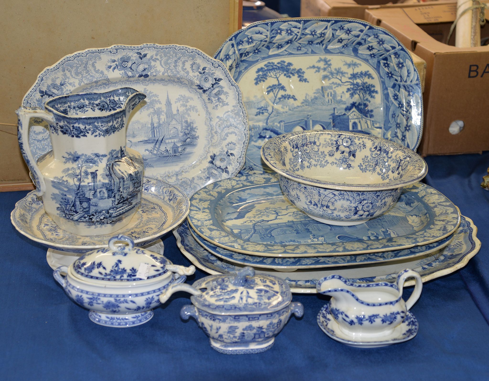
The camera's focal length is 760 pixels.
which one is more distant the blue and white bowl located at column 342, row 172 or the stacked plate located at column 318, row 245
the blue and white bowl
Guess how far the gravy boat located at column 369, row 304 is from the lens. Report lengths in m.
roughly 1.170 m
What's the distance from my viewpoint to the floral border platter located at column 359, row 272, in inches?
roughly 52.3 in
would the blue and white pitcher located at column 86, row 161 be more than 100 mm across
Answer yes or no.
yes
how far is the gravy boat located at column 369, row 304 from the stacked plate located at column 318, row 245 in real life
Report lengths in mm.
roughly 156 mm
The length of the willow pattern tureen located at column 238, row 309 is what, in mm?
roughly 215 mm
